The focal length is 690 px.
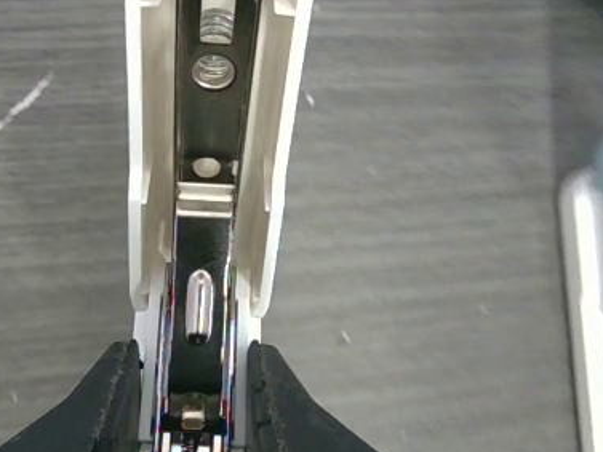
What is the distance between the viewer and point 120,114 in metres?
0.192

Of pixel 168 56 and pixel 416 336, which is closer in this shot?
pixel 168 56

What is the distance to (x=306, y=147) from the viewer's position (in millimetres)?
207

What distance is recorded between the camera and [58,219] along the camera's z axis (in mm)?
184

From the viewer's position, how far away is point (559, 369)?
0.738ft

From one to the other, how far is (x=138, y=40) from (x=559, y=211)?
162 millimetres

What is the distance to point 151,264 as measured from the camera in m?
0.133

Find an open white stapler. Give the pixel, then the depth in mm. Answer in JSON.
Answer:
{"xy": [213, 136], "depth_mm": 121}

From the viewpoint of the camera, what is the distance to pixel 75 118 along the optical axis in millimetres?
188

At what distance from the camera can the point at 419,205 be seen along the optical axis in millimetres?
216

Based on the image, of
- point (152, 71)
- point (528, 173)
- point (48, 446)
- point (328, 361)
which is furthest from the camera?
point (528, 173)

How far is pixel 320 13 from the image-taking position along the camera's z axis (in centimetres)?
21.2

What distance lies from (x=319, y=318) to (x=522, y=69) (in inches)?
3.98

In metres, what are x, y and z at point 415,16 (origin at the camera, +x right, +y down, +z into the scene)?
(0.033, -0.063, 0.221)

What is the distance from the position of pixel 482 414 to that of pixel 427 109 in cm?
9.4

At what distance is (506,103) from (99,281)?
13.5 cm

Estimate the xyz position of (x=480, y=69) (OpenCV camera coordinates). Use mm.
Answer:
(53, -47, 226)

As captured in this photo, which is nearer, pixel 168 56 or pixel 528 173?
pixel 168 56
